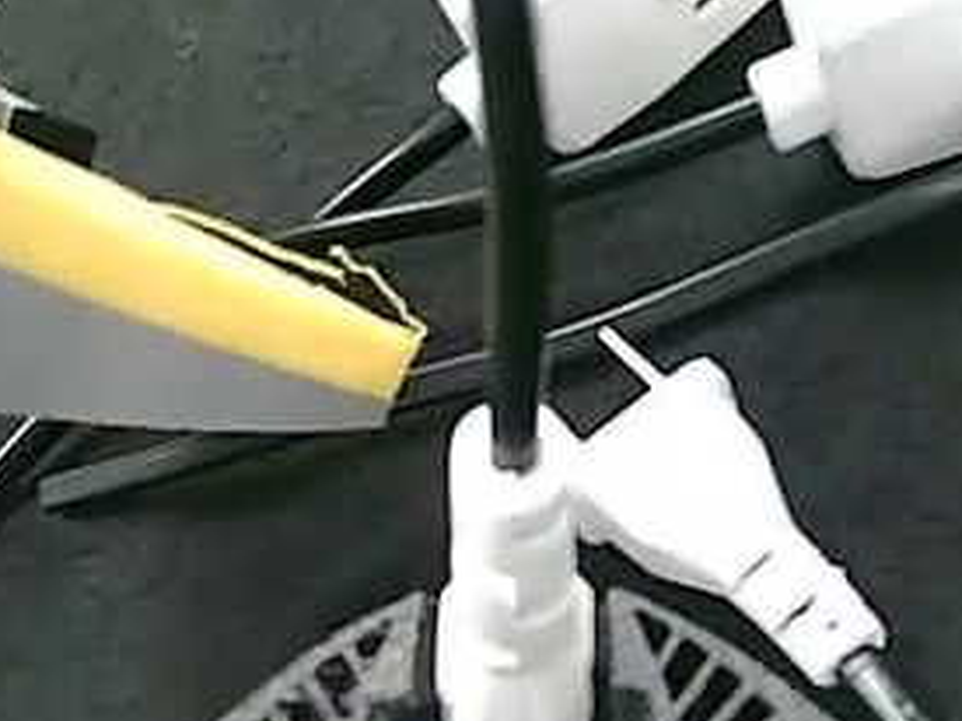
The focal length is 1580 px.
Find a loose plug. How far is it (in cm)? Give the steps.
Location: (701, 505)
Edges: (634, 562), (775, 476)
Size in pixels = √((775 − 634)² + (562 − 476)²) = 165 px
Real size ≈ 1.9 cm
Depth = focal length × real size / size in pixels = 1580 × 1.9 / 165 = 18.2 cm
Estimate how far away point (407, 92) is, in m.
0.238
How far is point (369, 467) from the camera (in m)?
0.204
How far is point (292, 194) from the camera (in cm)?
23.5
